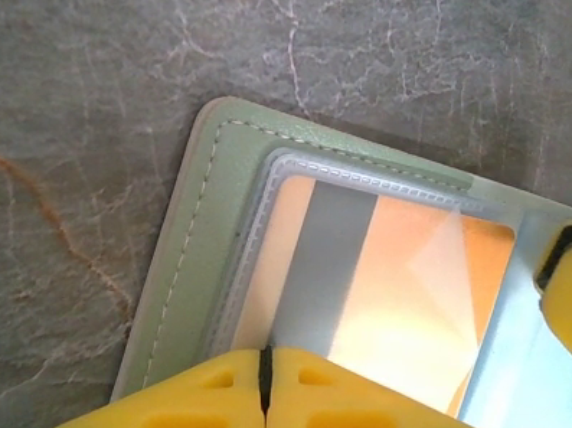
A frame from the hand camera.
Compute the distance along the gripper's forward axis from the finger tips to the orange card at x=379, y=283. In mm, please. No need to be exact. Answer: Roughly 17 millimeters.
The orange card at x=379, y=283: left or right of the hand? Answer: Right.
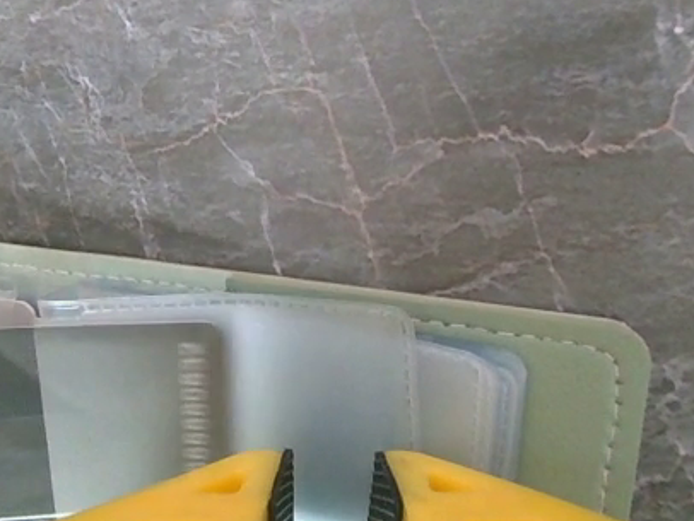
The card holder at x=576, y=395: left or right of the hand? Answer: Right.
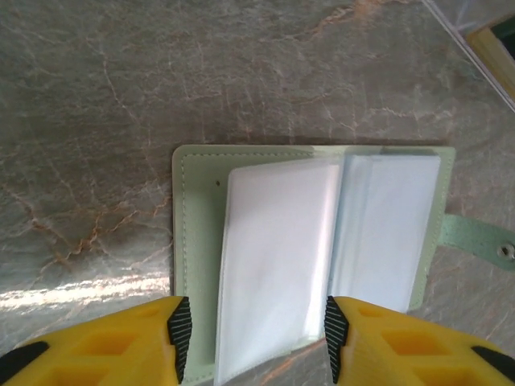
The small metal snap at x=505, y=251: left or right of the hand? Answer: Right.
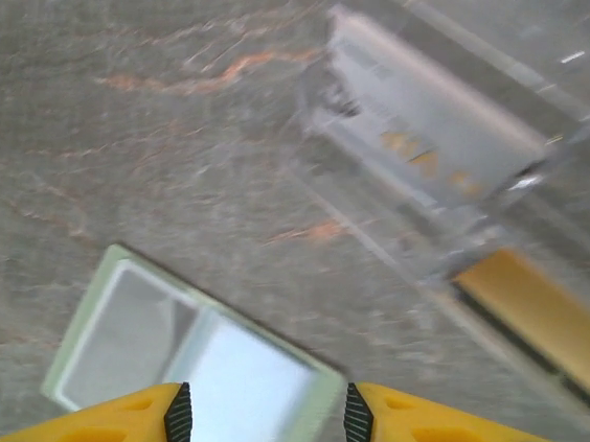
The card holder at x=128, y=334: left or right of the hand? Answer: Left.
